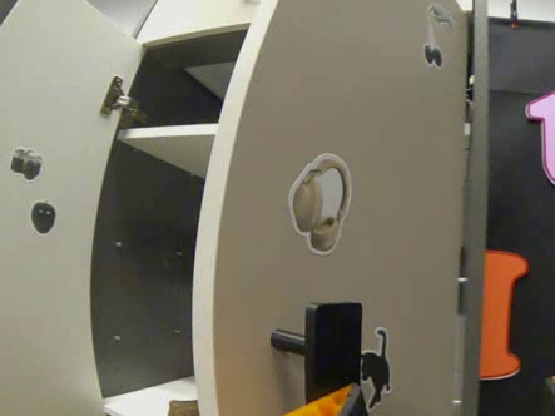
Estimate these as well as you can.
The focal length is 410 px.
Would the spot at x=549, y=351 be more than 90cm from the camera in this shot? Nope.
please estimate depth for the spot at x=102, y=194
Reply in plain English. I'd estimate 55.8cm.
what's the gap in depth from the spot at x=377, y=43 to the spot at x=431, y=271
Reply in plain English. The spot at x=431, y=271 is farther by 4.4cm.
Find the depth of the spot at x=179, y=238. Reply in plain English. Roughly 74.9cm from the viewpoint.
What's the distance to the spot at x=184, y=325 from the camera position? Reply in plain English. Roughly 76.0cm.
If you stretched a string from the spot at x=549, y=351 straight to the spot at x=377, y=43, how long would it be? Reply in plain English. I'd say 74.7cm.
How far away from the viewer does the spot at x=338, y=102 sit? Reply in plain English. 20.8cm.
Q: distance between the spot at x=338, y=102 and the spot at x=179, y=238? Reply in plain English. About 59.8cm.
